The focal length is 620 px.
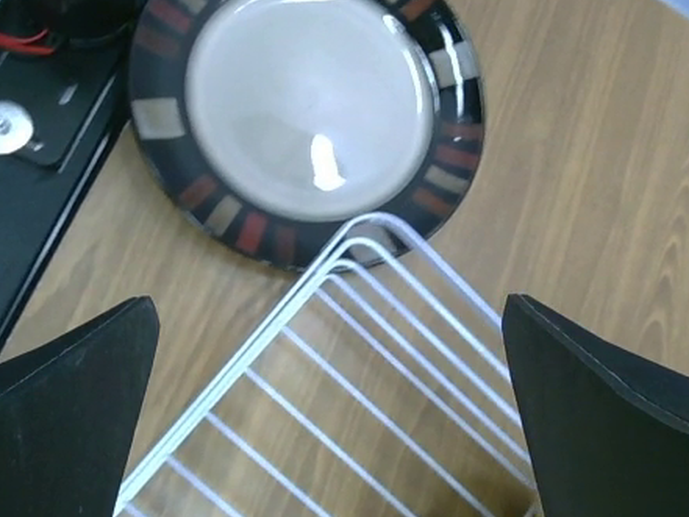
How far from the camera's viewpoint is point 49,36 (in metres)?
0.344

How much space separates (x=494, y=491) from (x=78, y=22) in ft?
1.220

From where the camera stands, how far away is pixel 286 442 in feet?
1.181

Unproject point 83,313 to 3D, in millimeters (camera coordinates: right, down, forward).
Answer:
(-143, 30, 340)

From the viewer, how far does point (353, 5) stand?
39.6 centimetres

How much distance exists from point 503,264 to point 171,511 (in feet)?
0.839

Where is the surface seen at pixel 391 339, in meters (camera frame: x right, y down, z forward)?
(0.029, 0.050, 0.385)

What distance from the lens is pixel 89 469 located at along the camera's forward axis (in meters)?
0.115

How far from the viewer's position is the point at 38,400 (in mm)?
96

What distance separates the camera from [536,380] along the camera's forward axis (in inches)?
4.83

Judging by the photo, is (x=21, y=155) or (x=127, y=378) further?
(x=21, y=155)

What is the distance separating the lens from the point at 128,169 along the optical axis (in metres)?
0.355

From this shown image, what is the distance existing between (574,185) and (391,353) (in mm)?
189

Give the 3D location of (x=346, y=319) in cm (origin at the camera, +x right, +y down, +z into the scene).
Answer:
(0.1, 3.7, 37.6)

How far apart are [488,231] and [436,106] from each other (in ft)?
0.301

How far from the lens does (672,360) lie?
450 mm

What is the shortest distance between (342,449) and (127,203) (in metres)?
0.191

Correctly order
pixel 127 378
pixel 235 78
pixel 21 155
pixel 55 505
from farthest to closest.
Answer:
pixel 235 78
pixel 21 155
pixel 127 378
pixel 55 505

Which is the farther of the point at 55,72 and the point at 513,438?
the point at 513,438

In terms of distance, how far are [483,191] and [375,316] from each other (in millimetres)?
120

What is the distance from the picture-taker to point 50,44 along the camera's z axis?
1.129ft

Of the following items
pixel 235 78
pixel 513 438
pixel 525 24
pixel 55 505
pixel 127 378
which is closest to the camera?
pixel 55 505

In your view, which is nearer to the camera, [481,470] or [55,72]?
[55,72]
